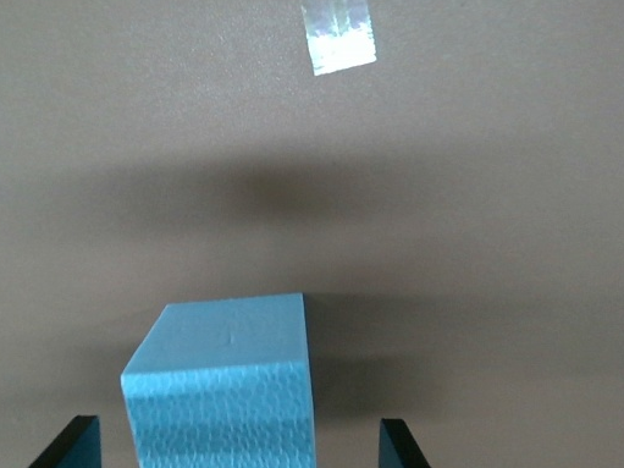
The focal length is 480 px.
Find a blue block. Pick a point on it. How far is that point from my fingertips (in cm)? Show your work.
Where the fingertips would meet: at (241, 427), depth ~ 16.4 cm
Blue block: at (216, 380), depth ~ 14.9 cm
Forward = object depth - fingertip depth = 14.9 - 16.4 = -1.5 cm
Right of the fingertips ~ -0.7 cm
Down from the fingertips ~ -2.1 cm
Distance = sqrt(forward**2 + right**2 + down**2) = sqrt((-1.5)**2 + (-0.7)**2 + (-2.1)**2) = 2.7 cm
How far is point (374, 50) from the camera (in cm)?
17.7
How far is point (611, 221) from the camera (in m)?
0.192
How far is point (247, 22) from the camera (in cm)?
17.6
